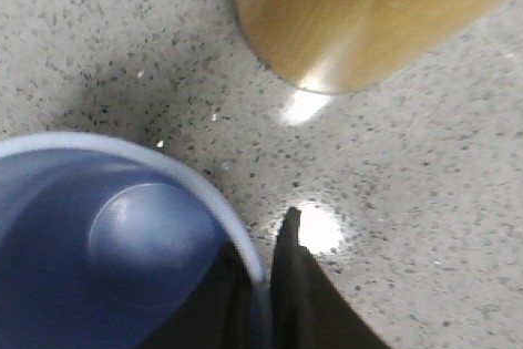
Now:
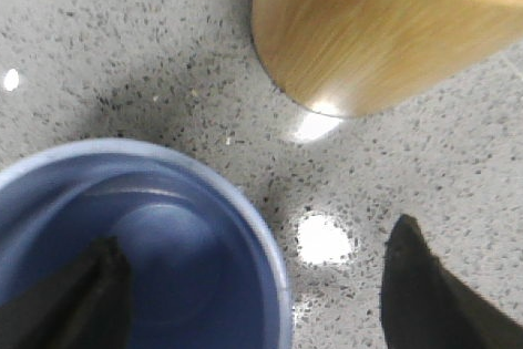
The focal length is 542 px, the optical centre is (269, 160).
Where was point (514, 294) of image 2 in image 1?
[503, 269]
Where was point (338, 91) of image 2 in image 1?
[321, 64]
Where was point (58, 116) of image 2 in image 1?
[41, 92]
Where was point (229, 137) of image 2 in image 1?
[215, 114]
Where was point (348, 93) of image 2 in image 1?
[331, 66]
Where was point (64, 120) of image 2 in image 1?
[48, 95]
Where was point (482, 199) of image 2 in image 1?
[469, 175]
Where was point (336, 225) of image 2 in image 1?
[323, 201]
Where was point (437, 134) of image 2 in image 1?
[423, 110]
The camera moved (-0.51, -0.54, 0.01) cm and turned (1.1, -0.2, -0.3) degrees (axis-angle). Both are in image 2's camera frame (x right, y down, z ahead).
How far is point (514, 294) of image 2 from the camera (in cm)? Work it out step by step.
Match in image 1: (503, 269)
Lens distortion: small
With the camera's turn undone = (503, 269) rotated by (-1.1, 0.2, 0.3) degrees = (506, 281)
Disparity in y = 281 - 294 = -13 px
Pixels from centre = 281 - 160 = 121 px
Depth = (focal length * move down - pixels from centre * move ahead) / disparity = (542 * (-0.54) - 121 * 0.01) / (-13) = (-292.68 - 1.21) / (-13) = -293.89 / (-13) = 22.6 cm
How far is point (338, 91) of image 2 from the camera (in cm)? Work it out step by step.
Match in image 1: (321, 64)
Lens distortion: small
With the camera's turn undone = (321, 64) rotated by (-1.1, 0.2, 0.3) degrees = (323, 75)
Disparity in y = 75 - 91 = -16 px
Pixels from centre = 75 - 160 = -85 px
Depth = (focal length * move down - pixels from centre * move ahead) / disparity = (542 * (-0.54) - (-85) * 0.01) / (-16) = (-292.68 - (-0.85)) / (-16) = -291.83 / (-16) = 18.2 cm
